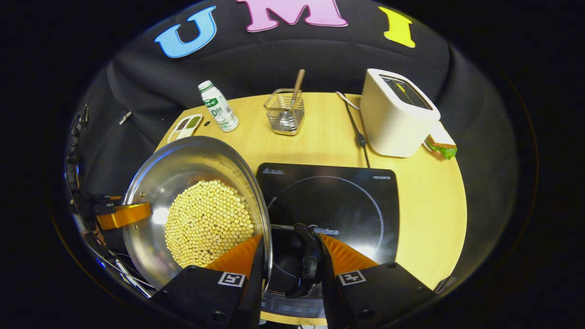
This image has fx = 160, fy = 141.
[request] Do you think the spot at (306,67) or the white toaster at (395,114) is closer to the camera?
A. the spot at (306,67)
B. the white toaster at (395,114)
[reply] B.
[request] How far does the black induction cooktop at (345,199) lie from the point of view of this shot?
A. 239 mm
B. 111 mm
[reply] A.
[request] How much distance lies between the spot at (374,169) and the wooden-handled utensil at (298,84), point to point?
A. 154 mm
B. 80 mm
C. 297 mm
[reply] C.
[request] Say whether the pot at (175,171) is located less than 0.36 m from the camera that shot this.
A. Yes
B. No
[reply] A.
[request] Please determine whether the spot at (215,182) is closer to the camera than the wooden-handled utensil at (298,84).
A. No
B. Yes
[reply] B.
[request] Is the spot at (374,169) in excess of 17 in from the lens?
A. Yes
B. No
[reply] B.
